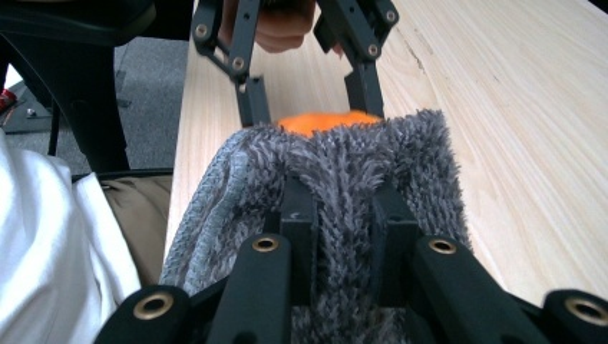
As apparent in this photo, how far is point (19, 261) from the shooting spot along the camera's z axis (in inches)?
8.91

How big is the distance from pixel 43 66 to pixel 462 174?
1.491 ft

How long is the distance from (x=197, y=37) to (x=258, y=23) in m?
0.059

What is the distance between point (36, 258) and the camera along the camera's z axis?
0.229 m

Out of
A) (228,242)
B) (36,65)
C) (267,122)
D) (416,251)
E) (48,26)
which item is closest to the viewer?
(416,251)

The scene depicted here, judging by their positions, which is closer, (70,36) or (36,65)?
(70,36)

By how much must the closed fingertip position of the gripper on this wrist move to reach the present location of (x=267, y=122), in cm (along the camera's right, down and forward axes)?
(-2.6, -3.0, 3.5)

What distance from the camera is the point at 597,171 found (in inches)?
10.94

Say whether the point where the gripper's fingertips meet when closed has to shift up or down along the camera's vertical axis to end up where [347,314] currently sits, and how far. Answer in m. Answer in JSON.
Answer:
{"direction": "down", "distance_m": 0.030}

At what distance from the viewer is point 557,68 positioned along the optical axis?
374mm

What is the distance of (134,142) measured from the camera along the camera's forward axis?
3.675ft

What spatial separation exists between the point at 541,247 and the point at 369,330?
0.716ft

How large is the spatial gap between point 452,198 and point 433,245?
2.8 centimetres

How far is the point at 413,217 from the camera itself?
0.242 ft

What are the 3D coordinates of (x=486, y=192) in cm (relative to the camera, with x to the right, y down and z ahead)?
(15.2, 1.7, 25.7)

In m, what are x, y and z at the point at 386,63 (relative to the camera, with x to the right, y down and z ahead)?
(0.095, -0.125, 0.360)

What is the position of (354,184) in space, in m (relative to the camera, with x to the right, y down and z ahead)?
(0.014, 0.003, 0.084)

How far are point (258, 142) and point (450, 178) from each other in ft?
0.189

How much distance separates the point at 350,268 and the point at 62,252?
261 millimetres

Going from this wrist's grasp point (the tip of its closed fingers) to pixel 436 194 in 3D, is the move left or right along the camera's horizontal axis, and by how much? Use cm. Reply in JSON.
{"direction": "right", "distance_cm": 3.0}

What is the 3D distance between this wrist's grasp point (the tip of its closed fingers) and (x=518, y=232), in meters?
0.202

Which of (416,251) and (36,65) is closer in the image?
(416,251)

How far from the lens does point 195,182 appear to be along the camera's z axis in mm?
249

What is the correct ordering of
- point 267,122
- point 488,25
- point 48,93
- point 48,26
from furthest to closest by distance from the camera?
point 48,93 → point 488,25 → point 48,26 → point 267,122

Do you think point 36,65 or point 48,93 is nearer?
point 36,65

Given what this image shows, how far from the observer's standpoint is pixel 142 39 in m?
1.499

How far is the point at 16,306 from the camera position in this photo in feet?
0.669
